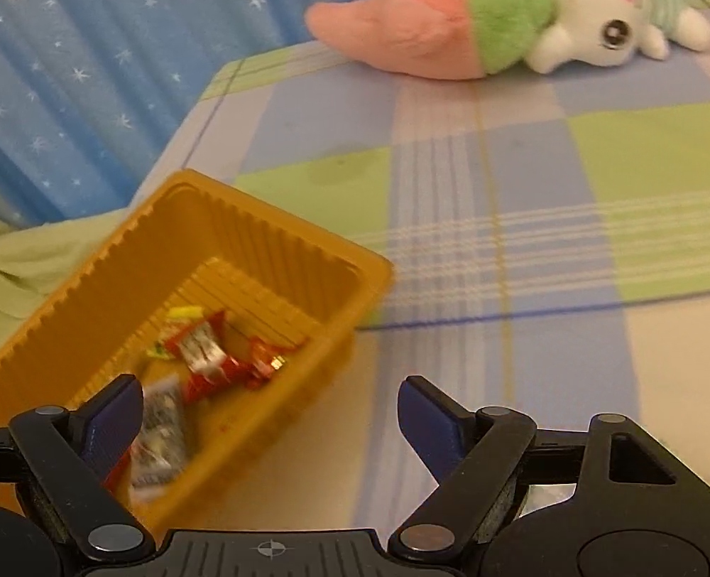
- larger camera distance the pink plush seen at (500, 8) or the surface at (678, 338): the pink plush seen at (500, 8)
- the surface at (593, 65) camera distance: 0.40 m
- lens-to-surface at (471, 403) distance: 0.28 m
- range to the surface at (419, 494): 0.26 m
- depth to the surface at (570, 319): 0.29 m
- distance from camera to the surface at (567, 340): 0.28 m
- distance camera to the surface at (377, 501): 0.26 m
